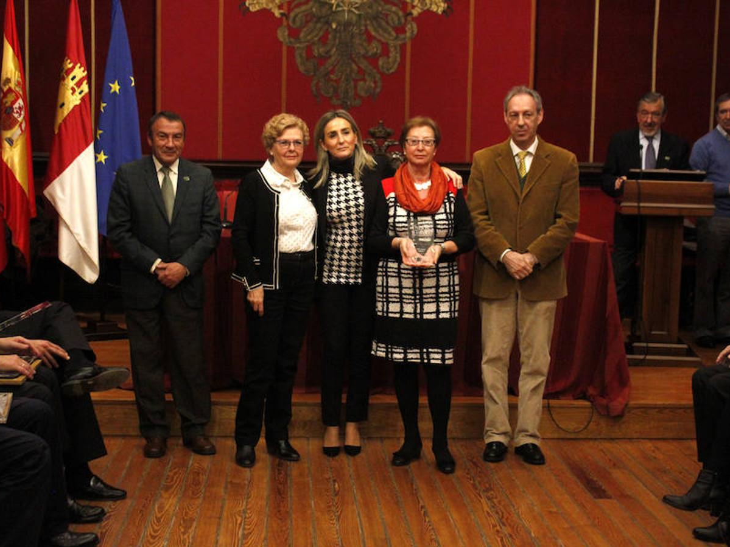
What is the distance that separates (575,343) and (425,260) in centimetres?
128

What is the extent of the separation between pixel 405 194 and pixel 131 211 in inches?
49.3

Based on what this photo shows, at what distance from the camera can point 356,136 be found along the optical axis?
4.73 m

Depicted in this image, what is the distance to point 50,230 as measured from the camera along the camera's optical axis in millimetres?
7014

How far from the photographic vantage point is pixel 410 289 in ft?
15.3

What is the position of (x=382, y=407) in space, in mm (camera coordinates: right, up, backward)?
(87, -664, -5278)

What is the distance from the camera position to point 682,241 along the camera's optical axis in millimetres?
5969

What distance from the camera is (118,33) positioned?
6.32 meters

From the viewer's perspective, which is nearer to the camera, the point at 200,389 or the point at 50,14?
the point at 200,389

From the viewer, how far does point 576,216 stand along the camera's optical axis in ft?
15.8

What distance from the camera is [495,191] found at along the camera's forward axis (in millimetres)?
4852

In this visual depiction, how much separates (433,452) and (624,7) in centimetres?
433

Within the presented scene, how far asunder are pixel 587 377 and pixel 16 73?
366 cm

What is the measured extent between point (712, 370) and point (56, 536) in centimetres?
269

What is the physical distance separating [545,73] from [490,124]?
57cm

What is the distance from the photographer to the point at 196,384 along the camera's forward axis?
194 inches

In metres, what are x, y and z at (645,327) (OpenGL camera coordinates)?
(1.58, -0.31, -6.01)

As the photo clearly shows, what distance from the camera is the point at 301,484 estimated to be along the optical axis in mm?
4592

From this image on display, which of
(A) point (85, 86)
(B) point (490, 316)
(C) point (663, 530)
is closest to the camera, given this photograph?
(C) point (663, 530)

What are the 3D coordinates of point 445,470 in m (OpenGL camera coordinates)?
(0.36, -0.88, -4.76)

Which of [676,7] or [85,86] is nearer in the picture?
[85,86]

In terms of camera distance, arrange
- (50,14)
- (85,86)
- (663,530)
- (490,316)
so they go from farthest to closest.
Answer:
(50,14), (85,86), (490,316), (663,530)

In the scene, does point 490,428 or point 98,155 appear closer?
point 490,428
